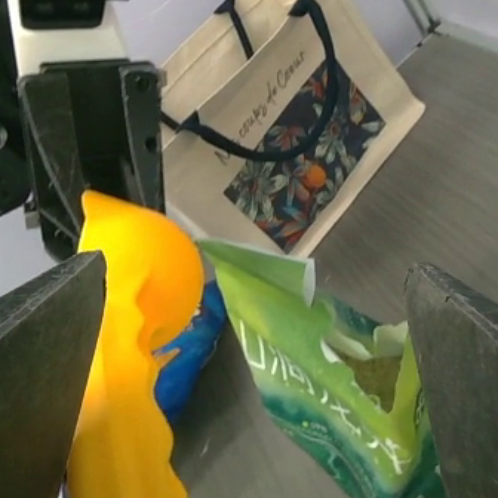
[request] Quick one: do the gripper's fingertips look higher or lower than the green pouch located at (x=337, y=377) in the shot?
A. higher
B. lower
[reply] A. higher
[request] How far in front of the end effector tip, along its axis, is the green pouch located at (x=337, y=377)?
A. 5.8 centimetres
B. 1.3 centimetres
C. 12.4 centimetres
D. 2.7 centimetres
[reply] A. 5.8 centimetres
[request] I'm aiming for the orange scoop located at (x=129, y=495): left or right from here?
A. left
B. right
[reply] A. left
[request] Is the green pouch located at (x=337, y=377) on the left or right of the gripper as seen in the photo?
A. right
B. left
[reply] A. right
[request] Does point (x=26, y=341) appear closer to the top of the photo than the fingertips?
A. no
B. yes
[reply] A. no
